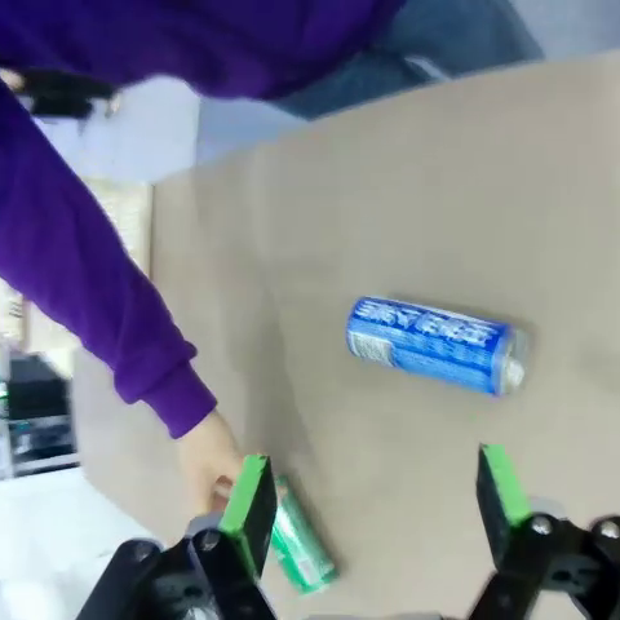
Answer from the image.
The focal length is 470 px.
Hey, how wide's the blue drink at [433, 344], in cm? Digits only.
4.7
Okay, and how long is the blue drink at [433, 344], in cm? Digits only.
13.7
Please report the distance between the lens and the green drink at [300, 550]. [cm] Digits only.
41.7
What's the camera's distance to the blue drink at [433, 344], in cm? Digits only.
31.3
